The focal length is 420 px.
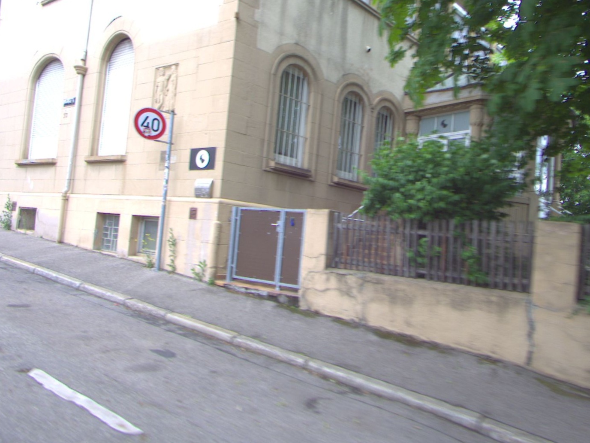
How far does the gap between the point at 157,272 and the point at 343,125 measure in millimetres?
5118

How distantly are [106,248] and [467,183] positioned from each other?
8.11 metres

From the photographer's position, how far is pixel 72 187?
10.7m

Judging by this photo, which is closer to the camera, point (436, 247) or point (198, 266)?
point (436, 247)

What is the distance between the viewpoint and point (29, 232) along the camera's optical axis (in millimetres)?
11655

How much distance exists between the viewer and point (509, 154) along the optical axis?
495 cm

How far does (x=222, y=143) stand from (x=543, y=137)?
5424 mm

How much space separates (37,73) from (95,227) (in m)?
5.58

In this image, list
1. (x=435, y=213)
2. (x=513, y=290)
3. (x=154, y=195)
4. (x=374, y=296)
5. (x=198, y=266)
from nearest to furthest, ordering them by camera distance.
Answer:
(x=513, y=290)
(x=435, y=213)
(x=374, y=296)
(x=198, y=266)
(x=154, y=195)

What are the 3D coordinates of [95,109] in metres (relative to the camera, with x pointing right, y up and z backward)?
(-4.68, 2.55, -10.45)

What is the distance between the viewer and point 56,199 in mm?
10927

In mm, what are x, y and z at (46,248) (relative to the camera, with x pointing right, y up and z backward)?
(-5530, -576, -9981)

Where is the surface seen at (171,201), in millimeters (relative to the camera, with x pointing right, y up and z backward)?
(-2360, 361, -8396)

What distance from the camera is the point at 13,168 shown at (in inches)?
496

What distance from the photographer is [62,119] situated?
11205mm

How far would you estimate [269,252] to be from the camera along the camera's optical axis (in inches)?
282

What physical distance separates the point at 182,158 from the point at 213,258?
2.14 metres

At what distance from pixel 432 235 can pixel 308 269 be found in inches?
77.2

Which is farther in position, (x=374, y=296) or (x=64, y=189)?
(x=64, y=189)

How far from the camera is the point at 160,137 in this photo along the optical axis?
27.0ft

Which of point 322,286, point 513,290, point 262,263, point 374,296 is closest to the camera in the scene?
point 513,290

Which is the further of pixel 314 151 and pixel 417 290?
pixel 314 151

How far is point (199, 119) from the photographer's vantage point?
822cm
